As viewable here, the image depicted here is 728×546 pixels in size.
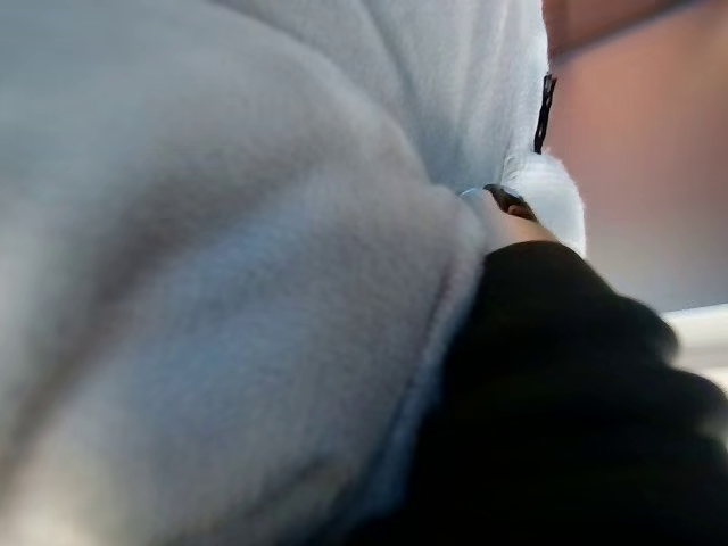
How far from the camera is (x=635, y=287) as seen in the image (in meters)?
0.747

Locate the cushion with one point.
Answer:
(204, 262)

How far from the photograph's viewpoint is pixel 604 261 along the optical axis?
79.3cm

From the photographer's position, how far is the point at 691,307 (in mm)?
687
